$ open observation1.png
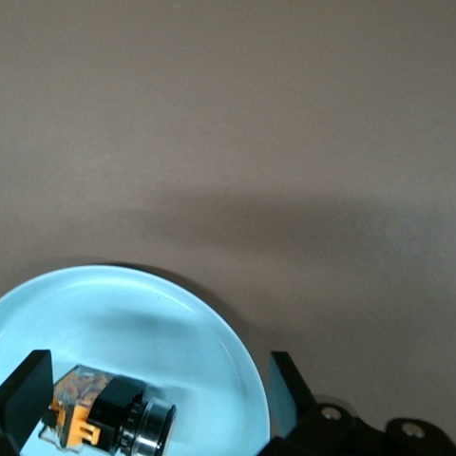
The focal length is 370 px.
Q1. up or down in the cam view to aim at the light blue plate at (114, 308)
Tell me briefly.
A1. It's up.

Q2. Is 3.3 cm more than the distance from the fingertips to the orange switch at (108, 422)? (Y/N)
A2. N

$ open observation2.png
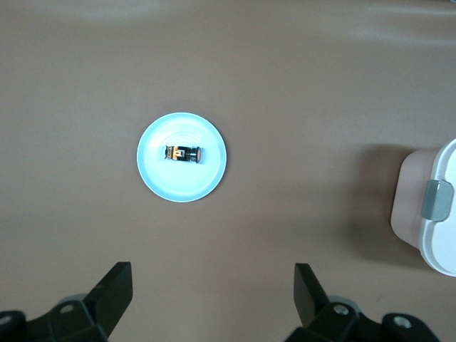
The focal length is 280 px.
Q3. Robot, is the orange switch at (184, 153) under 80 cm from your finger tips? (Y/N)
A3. Y

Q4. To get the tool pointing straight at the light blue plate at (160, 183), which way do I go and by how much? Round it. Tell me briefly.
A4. The offset is 14 cm left and 1 cm up.

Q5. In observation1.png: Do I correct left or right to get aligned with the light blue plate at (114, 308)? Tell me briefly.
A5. left

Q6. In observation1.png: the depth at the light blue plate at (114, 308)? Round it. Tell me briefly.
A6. 21 cm, roughly.

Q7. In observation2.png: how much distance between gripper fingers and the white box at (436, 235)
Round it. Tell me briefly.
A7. It's 44 cm.

